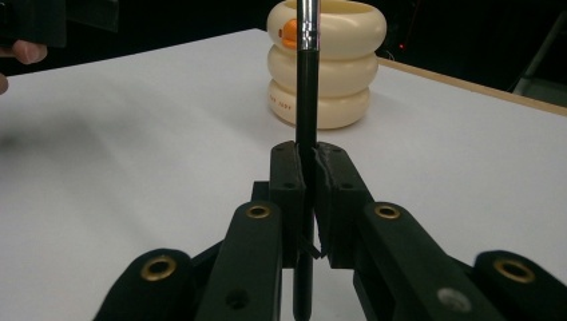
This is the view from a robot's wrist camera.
Question: The spot at (210, 87) is how far from the camera? Roughly is fine.
Answer: 34 centimeters

Question: Roughly how far is the brush @ (306, 100) from the cream holder @ (334, 63) in the actual scene? Roughly is fine.
Answer: 16 centimeters

Question: Looking at this photo, is the spot at (409, 54) or the brush @ (306, 100) farther from where the picture was taken?
Answer: The spot at (409, 54)

Question: distance camera the cream holder @ (334, 63)
Roughly is fine.
Answer: 23 centimeters

Question: need distance the spot at (210, 87) to the spot at (190, 166)
Roughly is fine.
Answer: 15 centimeters

